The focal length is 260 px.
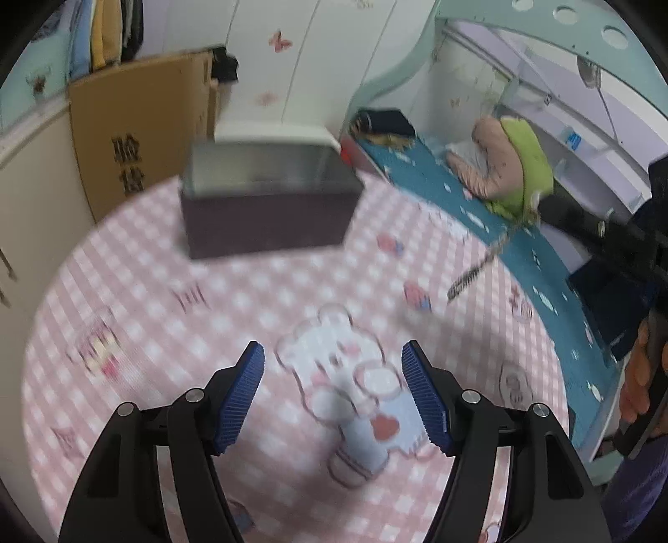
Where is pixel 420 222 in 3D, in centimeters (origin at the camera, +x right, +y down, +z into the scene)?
(11.2, -7.5, 32.1)

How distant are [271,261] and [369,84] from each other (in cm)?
153.6

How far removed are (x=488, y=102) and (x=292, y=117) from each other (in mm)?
1517

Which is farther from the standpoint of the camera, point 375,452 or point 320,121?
point 320,121

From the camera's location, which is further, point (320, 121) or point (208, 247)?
point (320, 121)

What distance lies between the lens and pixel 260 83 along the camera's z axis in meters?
1.065

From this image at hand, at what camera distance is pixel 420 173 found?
1.210 meters

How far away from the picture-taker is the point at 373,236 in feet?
0.899

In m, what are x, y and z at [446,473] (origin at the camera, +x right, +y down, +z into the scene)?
(0.081, 0.140, 0.135)

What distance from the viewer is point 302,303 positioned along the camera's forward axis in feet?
0.652

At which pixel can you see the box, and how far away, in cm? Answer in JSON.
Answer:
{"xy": [267, 209], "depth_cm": 18.0}

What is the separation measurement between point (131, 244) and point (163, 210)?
0.178 ft

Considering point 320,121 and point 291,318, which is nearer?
point 291,318

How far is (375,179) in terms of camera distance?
0.364 meters

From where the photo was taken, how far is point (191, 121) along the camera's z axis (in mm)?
571

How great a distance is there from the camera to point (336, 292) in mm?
214

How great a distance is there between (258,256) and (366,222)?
0.132 metres

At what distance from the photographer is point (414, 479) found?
0.130 metres
